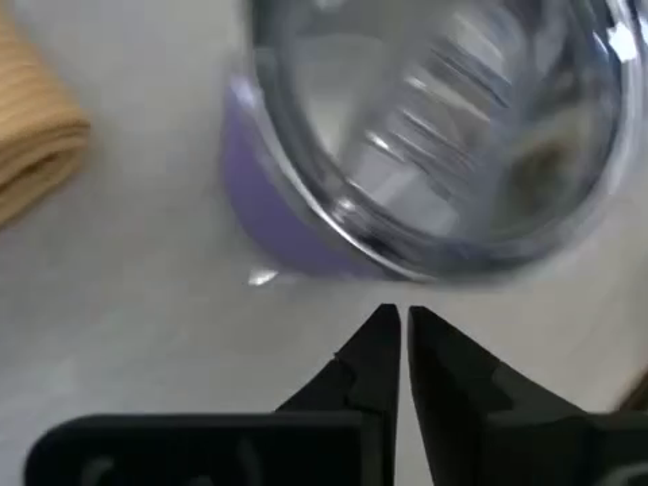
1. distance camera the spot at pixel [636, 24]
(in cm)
~11.4 cm
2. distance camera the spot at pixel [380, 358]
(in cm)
~7.4 cm
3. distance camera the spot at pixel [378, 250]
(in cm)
~10.8 cm
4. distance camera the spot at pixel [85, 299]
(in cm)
~17.9 cm
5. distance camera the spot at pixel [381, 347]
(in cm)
~7.9 cm
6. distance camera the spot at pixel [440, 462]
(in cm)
~7.5 cm
